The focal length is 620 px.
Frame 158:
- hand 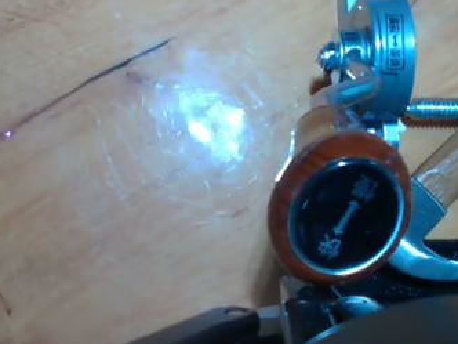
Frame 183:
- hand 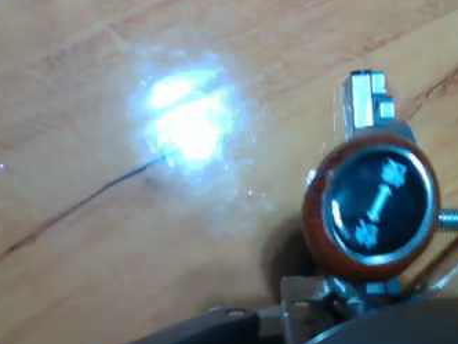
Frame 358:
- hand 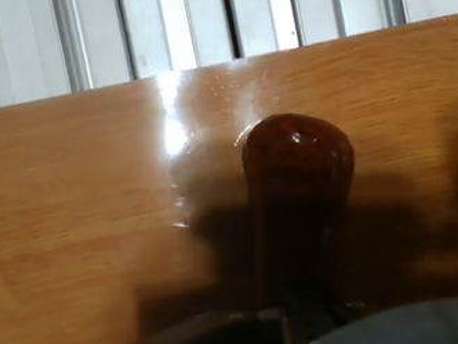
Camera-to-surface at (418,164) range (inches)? 12.1
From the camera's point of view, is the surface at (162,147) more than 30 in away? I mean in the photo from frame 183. No.
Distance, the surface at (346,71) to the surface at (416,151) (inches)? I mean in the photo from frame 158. 3.8
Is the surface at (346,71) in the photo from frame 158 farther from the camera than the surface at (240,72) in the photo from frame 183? No.
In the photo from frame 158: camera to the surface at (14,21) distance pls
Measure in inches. 16.8
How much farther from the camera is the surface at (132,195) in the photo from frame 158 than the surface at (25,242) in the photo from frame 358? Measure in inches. 4.6
